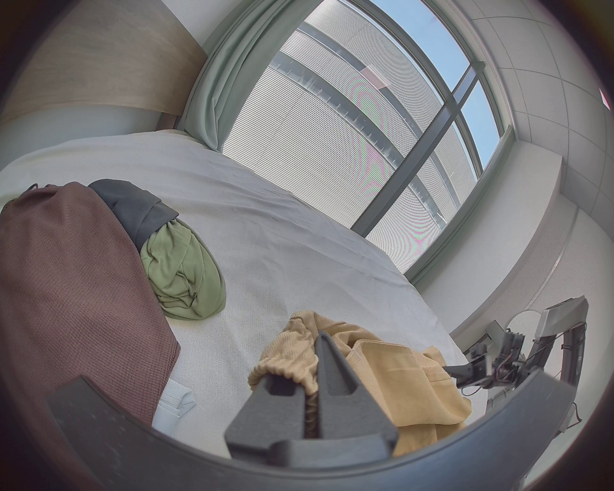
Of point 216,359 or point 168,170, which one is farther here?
point 168,170

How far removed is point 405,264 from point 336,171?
1.41 m

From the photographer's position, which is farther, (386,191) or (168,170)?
(386,191)

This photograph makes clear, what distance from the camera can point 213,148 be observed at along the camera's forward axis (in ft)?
2.58

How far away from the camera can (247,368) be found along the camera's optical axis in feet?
0.51

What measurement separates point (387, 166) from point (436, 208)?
783 mm

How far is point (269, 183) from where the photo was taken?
0.95 m

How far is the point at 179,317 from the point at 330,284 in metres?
0.33

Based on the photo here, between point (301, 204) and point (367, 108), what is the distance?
0.88m

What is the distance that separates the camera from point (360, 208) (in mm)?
1429

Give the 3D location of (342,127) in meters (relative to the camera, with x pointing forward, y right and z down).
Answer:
(0.989, 0.254, -0.825)

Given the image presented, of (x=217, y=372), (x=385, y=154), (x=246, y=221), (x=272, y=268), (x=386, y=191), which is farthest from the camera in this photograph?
(x=386, y=191)

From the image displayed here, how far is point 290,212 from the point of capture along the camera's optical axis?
0.70 meters

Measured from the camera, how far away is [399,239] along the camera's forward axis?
1.59 m

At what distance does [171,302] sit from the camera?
5.80 inches

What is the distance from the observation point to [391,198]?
1.29 metres

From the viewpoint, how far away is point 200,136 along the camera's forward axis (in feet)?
2.31

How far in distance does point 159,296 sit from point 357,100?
1.41 meters

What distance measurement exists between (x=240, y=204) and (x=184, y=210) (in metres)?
0.19

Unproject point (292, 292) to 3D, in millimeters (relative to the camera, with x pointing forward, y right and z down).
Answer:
(307, -26, 88)

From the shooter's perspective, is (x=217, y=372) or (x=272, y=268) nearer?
(x=217, y=372)

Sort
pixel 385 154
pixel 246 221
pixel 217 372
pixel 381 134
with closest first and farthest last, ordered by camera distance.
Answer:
pixel 217 372, pixel 246 221, pixel 381 134, pixel 385 154

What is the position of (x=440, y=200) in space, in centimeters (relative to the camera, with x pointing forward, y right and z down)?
(143.4, 143.2, -48.1)
